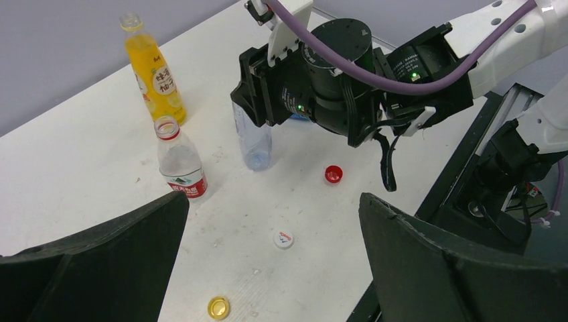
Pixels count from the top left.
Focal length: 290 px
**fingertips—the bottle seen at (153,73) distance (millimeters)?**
Something like 428 millimeters.

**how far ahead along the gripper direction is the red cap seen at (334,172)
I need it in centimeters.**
25.3 centimeters forward.

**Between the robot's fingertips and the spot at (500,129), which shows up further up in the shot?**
The spot at (500,129) is further up in the shot.

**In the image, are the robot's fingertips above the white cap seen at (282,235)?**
Yep.

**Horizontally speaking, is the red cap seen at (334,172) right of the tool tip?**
yep

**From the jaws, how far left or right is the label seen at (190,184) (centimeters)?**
Roughly 14.1 centimeters to the left.

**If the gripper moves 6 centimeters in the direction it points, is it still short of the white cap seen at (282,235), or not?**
yep

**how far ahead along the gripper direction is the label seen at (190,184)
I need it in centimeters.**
Approx. 18.1 centimeters.

